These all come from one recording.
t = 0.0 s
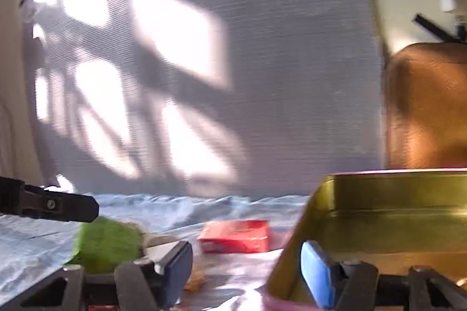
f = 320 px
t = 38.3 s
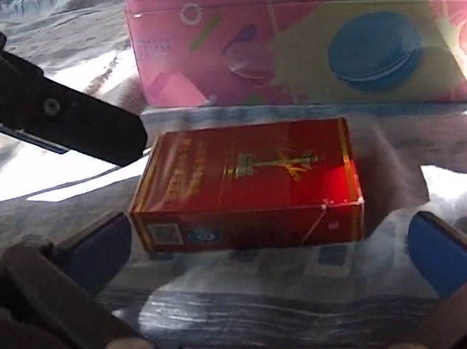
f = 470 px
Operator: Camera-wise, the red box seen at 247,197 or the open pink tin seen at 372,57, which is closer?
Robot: the red box
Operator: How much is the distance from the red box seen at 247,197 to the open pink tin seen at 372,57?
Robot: 11.4 cm
